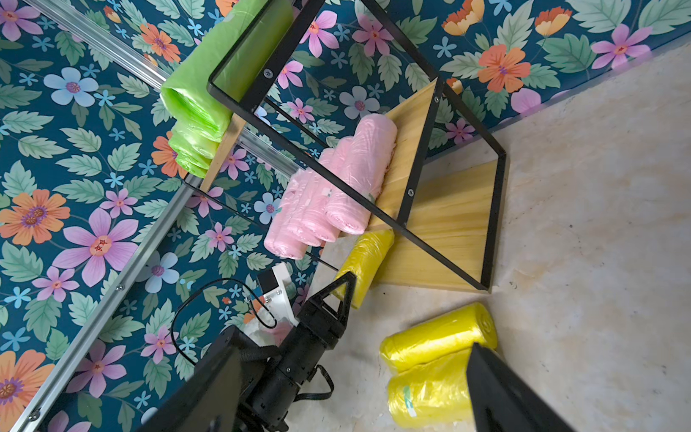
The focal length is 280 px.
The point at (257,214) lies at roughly 80.1 cm from the camera.
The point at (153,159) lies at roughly 67.8 cm from the camera.
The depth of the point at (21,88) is 56.3 cm.
